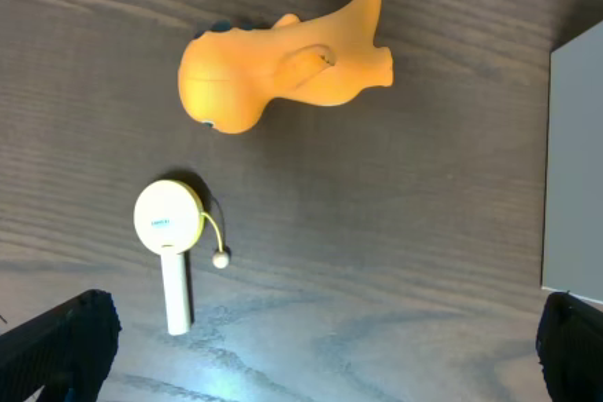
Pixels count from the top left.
[INFO] finger-to-orange toy gap: 0.188 meters.
